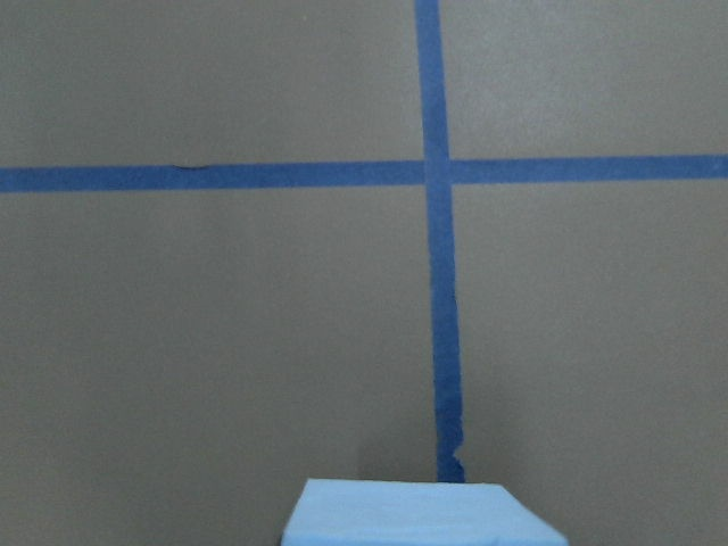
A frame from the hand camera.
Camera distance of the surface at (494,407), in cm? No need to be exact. About 19 centimetres.
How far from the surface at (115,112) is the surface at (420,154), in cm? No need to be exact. About 12 centimetres.
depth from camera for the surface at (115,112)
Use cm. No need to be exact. About 21 centimetres.
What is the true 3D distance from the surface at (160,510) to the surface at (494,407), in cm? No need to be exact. About 12 centimetres.
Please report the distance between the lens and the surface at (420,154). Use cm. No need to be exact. About 20 centimetres.
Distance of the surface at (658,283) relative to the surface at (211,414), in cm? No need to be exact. About 17 centimetres.
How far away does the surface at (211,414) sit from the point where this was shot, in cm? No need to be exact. About 19 centimetres.
